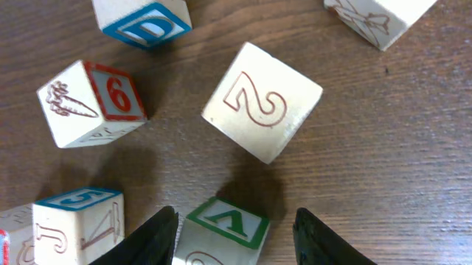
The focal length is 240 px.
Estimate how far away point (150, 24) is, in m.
0.103
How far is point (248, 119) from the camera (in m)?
0.080
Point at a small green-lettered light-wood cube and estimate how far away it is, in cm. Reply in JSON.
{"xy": [223, 234], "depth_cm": 8.6}
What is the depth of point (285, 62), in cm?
10.5
